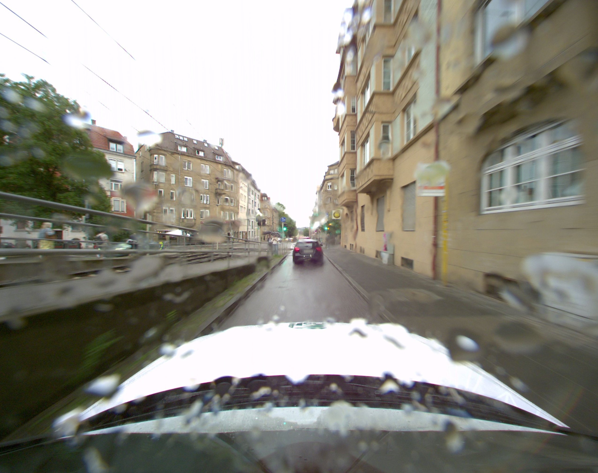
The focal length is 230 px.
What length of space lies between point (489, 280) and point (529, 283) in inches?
45.6

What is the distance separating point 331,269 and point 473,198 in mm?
6271

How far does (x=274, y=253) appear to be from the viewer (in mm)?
16235

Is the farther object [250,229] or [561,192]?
[250,229]

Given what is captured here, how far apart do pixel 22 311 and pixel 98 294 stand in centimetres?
78

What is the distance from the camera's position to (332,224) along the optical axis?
46.1m

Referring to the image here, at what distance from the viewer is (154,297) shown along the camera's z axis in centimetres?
328

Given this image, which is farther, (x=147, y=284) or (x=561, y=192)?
(x=561, y=192)

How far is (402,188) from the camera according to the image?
10.2 m

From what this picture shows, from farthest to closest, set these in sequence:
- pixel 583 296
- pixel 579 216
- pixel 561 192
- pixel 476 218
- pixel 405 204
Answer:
pixel 405 204
pixel 476 218
pixel 561 192
pixel 579 216
pixel 583 296

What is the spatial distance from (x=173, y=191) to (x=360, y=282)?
164ft

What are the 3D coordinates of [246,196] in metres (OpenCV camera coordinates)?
(-16.13, -12.01, 70.18)

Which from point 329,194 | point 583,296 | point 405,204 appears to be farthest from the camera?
point 329,194

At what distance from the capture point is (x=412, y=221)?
921cm

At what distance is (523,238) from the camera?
4.33 metres

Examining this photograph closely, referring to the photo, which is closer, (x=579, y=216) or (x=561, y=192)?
(x=579, y=216)

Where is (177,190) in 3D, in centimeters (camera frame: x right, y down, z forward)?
(-2501, -928, 4741)

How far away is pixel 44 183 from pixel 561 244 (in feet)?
117

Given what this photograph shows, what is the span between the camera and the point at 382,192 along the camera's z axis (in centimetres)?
1265

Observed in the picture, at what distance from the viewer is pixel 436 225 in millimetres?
7269

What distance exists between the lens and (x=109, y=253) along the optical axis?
265 cm

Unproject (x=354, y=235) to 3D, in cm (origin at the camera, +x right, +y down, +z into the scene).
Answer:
(499, -7, 2014)

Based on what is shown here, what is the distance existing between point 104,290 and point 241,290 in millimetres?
3452
